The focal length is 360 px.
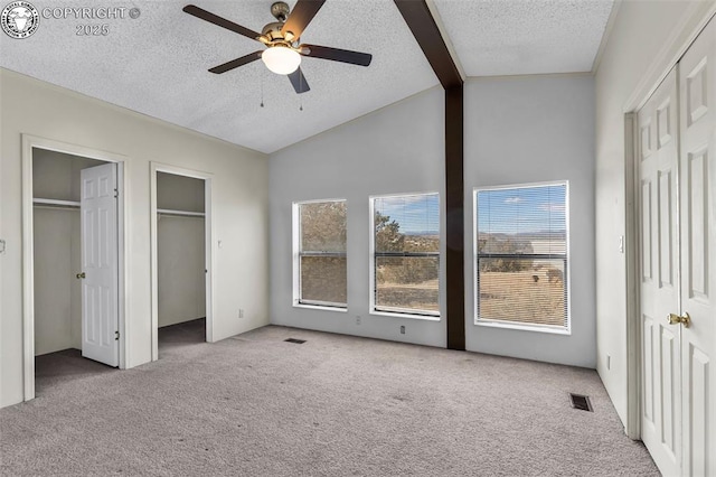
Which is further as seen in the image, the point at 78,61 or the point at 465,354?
the point at 465,354

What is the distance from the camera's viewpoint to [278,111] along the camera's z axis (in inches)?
173

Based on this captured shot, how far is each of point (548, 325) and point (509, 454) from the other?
82.9 inches

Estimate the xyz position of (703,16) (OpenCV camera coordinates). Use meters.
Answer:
(1.40, -0.90, 1.46)

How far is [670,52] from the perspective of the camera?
5.76 feet

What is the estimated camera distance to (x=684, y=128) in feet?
5.74

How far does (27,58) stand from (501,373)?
4967 millimetres

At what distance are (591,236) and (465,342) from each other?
70.0 inches

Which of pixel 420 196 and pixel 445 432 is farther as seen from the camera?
pixel 420 196

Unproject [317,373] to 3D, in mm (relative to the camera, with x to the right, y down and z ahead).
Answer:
(-414, 1368, 3650)

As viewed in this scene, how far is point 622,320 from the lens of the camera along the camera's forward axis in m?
2.59

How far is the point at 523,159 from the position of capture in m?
4.01

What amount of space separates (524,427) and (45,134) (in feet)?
15.2

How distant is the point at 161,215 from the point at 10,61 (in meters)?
2.80

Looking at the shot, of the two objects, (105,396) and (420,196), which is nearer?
(105,396)

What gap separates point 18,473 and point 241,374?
5.62 feet

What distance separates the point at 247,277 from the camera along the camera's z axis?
535cm

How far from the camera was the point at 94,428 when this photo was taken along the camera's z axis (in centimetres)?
261

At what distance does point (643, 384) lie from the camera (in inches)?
93.7

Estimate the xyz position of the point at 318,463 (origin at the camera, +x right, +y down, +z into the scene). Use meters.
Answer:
(-0.24, 1.37, 2.19)

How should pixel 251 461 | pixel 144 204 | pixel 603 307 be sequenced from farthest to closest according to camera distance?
pixel 144 204, pixel 603 307, pixel 251 461

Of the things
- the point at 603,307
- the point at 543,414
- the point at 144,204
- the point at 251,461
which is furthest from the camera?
the point at 144,204

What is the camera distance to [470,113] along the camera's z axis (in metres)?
4.25
